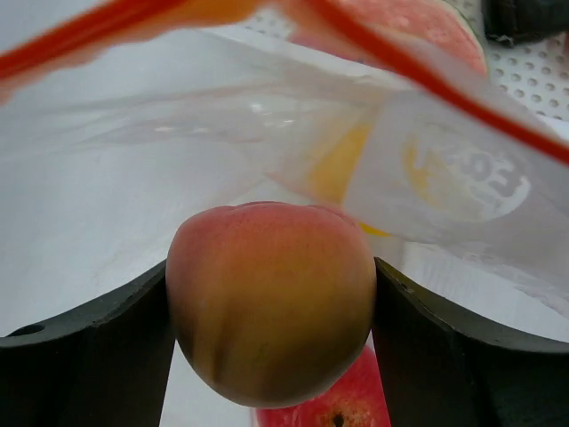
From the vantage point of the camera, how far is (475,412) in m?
0.07

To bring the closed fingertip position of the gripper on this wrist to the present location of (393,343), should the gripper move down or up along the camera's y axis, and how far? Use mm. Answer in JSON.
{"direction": "down", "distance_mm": 20}

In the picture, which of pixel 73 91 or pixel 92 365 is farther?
pixel 73 91

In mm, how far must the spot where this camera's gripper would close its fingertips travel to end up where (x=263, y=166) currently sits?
135

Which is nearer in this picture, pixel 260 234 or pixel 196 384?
pixel 260 234

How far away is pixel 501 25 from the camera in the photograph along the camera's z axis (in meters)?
0.22

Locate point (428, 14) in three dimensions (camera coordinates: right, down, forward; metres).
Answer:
(0.091, -0.128, 0.219)

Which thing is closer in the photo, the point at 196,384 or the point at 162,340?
the point at 162,340

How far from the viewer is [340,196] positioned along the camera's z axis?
0.26 metres

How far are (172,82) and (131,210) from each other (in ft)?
0.36

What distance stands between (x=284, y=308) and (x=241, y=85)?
22.8 centimetres

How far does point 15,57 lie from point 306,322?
370mm

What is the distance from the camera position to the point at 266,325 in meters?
0.09

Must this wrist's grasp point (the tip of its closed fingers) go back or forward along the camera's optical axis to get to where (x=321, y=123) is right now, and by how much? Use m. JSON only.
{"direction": "forward", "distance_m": 0.117}

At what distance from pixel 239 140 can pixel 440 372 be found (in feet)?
0.75

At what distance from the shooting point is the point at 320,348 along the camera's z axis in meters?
0.10

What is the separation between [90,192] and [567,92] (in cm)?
37.0

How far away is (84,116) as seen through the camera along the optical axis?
0.29 metres

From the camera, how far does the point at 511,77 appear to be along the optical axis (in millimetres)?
247

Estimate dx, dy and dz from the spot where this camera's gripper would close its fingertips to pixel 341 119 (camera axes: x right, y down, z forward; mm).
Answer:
(47, -93, 115)

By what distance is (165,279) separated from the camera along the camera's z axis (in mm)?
114

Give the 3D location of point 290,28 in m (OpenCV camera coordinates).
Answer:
(0.005, -0.149, 0.273)

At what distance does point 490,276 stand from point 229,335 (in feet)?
0.71

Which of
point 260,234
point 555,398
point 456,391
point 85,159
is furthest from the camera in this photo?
point 85,159

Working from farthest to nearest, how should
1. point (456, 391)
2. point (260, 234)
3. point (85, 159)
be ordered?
point (85, 159), point (260, 234), point (456, 391)

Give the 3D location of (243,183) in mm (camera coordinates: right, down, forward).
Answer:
(-32, -25, 271)

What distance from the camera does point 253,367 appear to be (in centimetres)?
9.4
